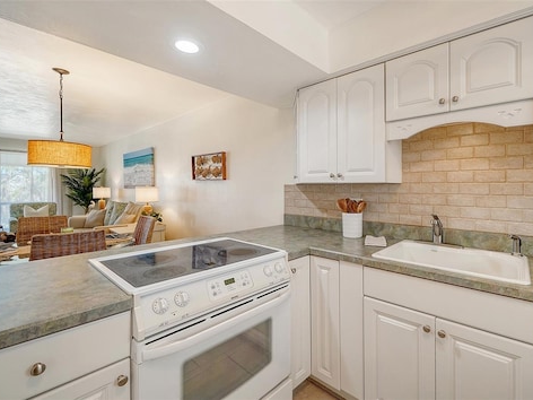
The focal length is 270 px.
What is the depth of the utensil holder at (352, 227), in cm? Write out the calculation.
Edges: (352, 212), (352, 238)
Physical size ≈ 18.3 cm
Apparent size = 238 − 212 = 26 px
Distance = focal length × physical size ÷ apparent size = 270 × 18.3 ÷ 26 = 190.0 cm
